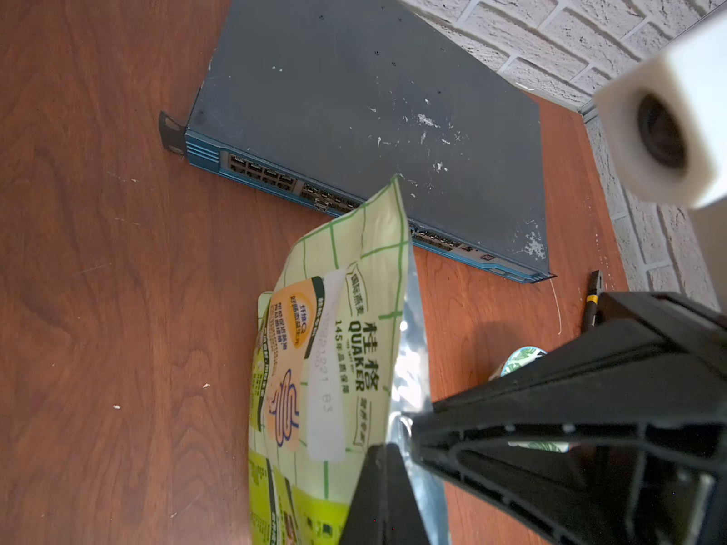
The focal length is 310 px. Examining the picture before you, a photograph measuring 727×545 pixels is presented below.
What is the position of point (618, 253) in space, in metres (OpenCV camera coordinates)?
(0.514, -0.036, 0.579)

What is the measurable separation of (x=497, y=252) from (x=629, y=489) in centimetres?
31.0

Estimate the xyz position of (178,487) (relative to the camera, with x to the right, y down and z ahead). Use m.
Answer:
(-0.136, 0.150, 0.234)

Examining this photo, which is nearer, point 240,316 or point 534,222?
point 240,316

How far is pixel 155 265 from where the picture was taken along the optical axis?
10.37 inches

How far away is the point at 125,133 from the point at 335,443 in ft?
0.996

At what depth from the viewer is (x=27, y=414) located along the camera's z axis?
21.5 cm

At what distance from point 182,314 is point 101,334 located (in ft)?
0.168

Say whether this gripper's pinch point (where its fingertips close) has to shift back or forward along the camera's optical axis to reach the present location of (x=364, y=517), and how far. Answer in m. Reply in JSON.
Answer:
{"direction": "back", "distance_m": 0.029}

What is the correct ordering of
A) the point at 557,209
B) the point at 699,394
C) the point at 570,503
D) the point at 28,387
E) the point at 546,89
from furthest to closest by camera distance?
the point at 546,89, the point at 557,209, the point at 28,387, the point at 570,503, the point at 699,394

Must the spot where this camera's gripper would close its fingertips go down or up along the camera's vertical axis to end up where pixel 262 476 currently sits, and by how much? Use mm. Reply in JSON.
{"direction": "down", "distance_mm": 63}

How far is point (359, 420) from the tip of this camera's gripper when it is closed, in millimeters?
18

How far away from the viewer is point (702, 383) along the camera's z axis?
0.219 feet

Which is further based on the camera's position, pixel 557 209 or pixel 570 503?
pixel 557 209

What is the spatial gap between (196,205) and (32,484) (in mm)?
209

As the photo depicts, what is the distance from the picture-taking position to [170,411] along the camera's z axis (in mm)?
243

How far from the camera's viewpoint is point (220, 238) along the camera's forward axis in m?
0.288

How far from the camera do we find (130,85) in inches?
11.44

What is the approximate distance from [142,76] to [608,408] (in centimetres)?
39.7

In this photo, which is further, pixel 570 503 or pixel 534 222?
pixel 534 222

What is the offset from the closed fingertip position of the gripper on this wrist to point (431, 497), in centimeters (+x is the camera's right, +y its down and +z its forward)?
(1.7, 2.2, 1.1)

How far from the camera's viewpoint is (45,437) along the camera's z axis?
0.706ft

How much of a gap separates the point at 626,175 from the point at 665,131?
13 mm

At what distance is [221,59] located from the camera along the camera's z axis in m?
0.284

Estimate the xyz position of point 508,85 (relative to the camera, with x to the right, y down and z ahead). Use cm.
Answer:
(22.4, -26.9, 46.3)

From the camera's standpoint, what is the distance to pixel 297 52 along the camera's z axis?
1.047ft

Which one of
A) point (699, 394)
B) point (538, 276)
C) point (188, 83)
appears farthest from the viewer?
point (538, 276)
